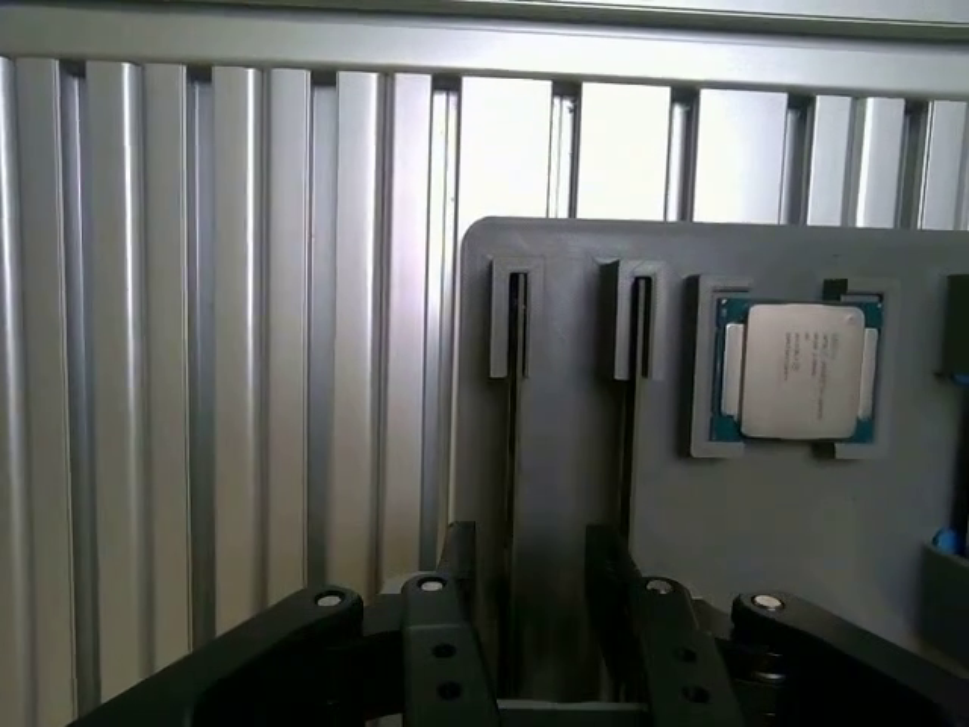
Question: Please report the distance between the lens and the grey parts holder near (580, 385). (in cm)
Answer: 19.5 centimeters

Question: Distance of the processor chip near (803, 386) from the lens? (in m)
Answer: 0.184 meters

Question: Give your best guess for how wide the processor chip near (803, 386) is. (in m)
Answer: 0.038 meters

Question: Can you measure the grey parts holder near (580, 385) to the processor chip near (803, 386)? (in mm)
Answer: 68 millimeters

